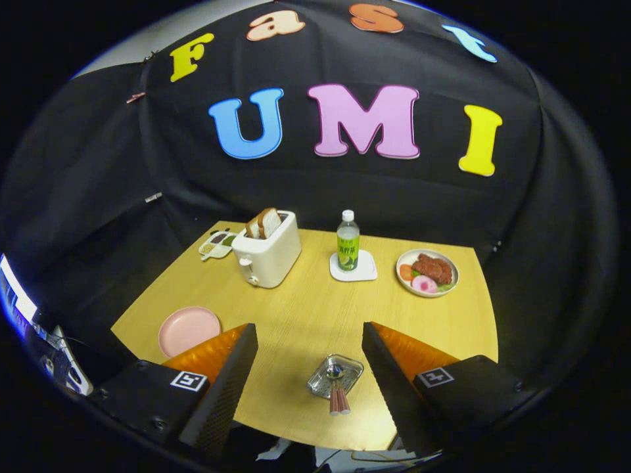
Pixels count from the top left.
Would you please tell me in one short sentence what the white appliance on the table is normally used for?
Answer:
It is normally used for browning slices of bread.
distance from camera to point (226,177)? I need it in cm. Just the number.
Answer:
81.5
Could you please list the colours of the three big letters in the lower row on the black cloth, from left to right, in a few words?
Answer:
Blue, pink or purple, yellow
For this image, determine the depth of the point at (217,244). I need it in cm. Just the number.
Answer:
82.1
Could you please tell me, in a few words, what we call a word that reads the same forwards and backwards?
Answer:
A palindrome
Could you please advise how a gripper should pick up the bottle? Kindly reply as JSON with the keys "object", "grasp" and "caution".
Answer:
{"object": "bottle", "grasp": "Close the fingers around the sides of the body and lift it straight up", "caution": "Grip gently so the bottle isn't crushed, and keep it upright"}
